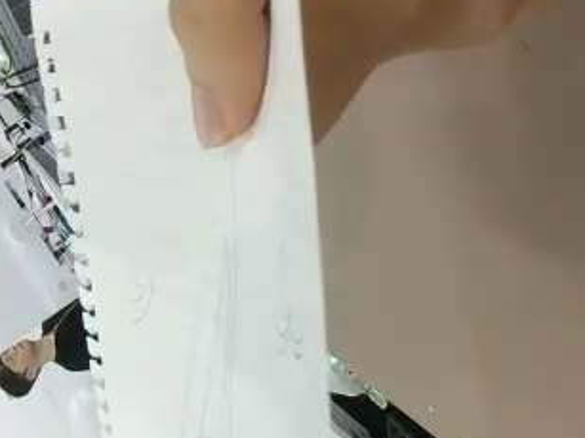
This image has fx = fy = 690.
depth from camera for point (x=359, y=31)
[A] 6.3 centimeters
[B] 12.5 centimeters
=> [B]
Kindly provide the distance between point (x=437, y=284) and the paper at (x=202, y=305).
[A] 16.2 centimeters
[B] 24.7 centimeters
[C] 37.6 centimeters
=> [B]
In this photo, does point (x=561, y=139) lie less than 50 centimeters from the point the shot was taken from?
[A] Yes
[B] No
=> [A]
